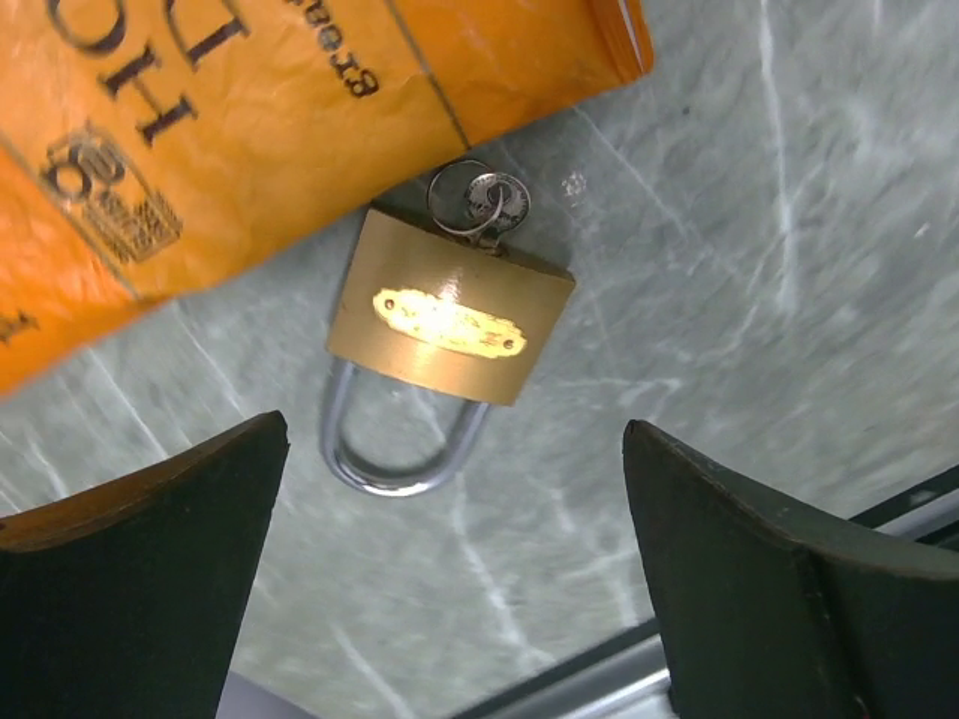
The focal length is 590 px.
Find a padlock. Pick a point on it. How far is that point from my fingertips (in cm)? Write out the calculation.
Where the fingertips would meet: pixel (454, 433), depth ≈ 14.9 cm
Padlock: pixel (444, 315), depth ≈ 18.1 cm
Ahead = object depth − fingertip depth = 18.1 − 14.9 = 3.2 cm
Right of the fingertips ≈ -0.4 cm
Down from the fingertips ≈ -3.2 cm
Total distance = √(ahead² + right² + down²) = √(3.2² + (-0.4)² + (-3.2)²) = 4.5 cm
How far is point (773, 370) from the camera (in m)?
0.218
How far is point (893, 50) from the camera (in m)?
0.164
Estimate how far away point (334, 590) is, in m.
0.269
